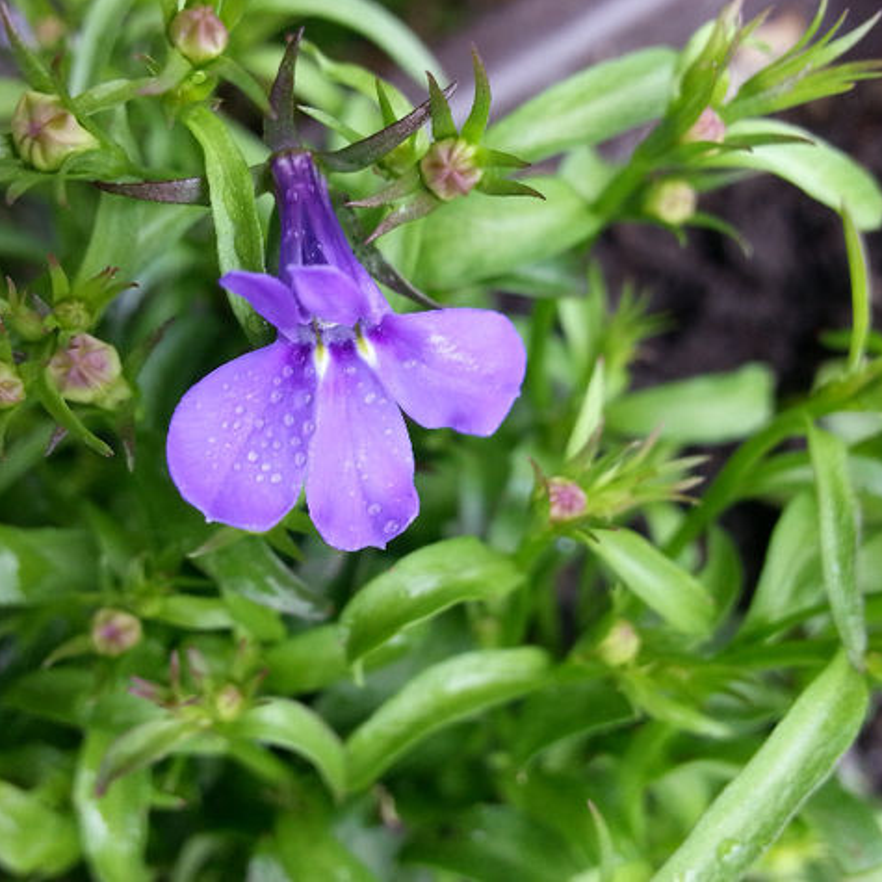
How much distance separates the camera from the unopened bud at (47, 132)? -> About 0.088 metres.
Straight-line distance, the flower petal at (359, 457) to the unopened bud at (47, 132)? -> Roughly 0.022 metres.
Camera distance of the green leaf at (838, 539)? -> Its depth is about 0.099 metres.
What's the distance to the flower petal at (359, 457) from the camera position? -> Roughly 0.090 metres.
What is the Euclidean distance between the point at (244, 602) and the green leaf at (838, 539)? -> Close to 0.034 metres.
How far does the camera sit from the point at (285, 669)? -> Close to 0.105 metres.
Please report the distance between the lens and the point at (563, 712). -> I'd estimate 0.108 metres.
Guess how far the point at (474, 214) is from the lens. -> Depth: 0.105 metres.
